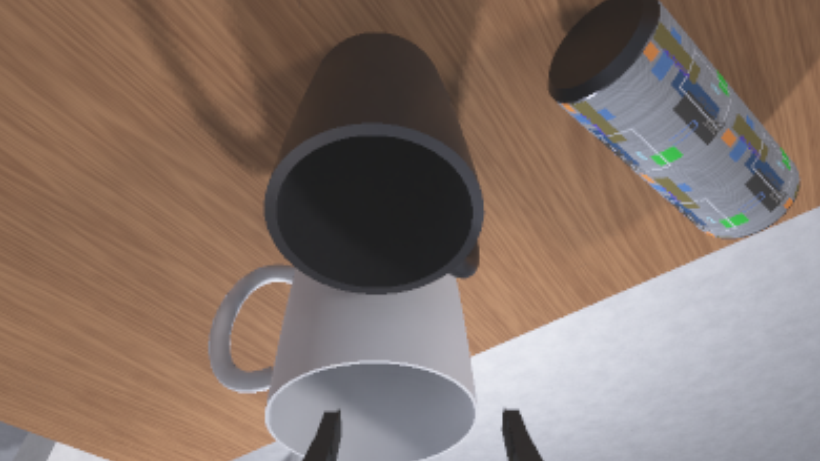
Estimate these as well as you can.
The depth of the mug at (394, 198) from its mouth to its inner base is 0.093 meters.
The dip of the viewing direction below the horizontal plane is 49°.
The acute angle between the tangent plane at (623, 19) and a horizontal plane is 90°.
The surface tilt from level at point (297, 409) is 90°.
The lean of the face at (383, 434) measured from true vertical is 0°.
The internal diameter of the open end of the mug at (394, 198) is 0.069 meters.
